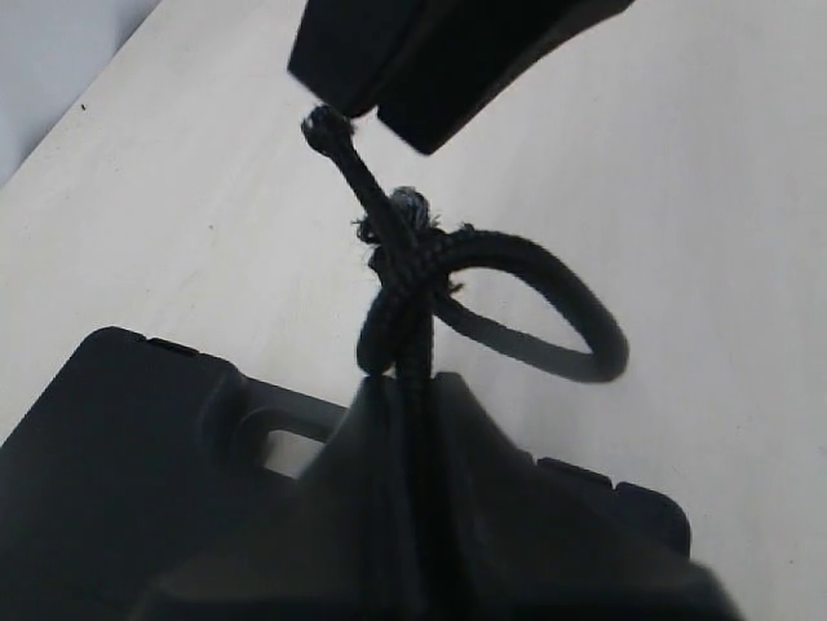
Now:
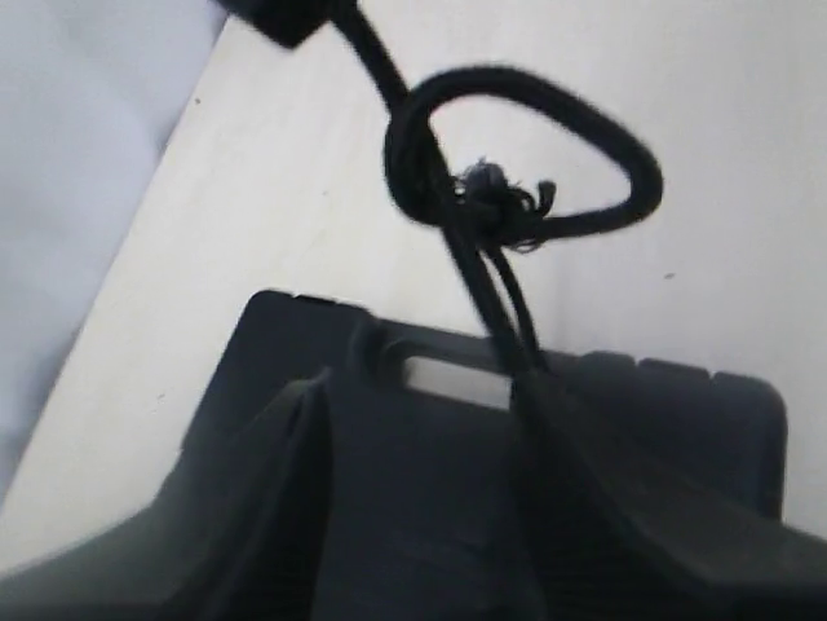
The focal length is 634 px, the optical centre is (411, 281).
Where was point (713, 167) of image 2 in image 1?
[627, 261]
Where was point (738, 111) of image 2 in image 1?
[654, 210]
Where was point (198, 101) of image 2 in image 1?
[83, 108]
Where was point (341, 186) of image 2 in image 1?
[232, 223]
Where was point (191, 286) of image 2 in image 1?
[26, 312]
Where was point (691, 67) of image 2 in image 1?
[612, 160]
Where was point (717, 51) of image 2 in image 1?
[638, 148]
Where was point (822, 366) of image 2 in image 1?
[727, 489]
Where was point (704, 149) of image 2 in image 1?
[620, 242]
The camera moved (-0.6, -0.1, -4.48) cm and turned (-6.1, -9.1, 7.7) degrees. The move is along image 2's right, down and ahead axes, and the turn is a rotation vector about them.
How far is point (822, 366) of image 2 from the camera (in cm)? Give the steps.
Match in image 1: (727, 489)
Lens distortion: small
Corrected for the turn = (727, 489) rotated by (6.1, 9.1, -7.7) degrees = (877, 380)
Parallax in x = 877 - 822 = 55 px
Pixels from centre = 877 - 411 = 466 px
Depth = (focal length · move right - pixels from centre · move ahead) / parallax = (634 · (-0.6) - 466 · (-4.48)) / 55 = (-380.4 - (-2087.68)) / 55 = 1707.28 / 55 = 31.0 cm
